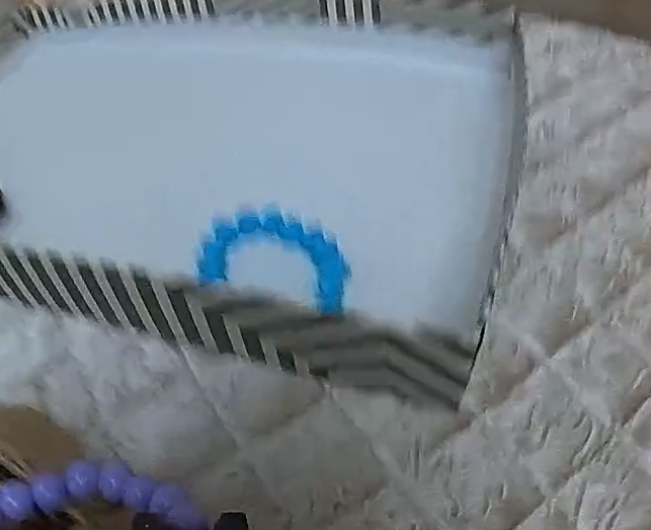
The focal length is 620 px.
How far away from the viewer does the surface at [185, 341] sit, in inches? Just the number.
8.1
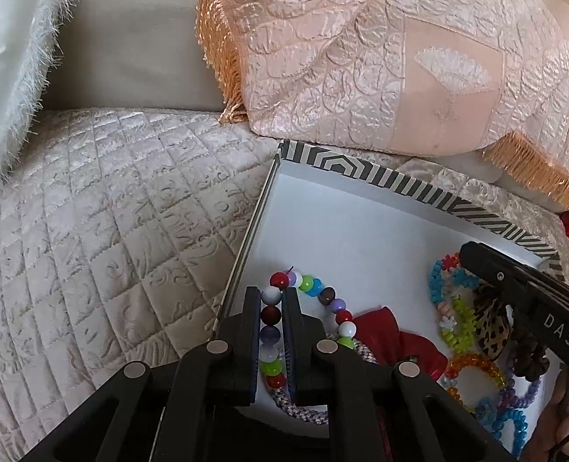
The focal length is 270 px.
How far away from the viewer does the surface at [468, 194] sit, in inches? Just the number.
10.0
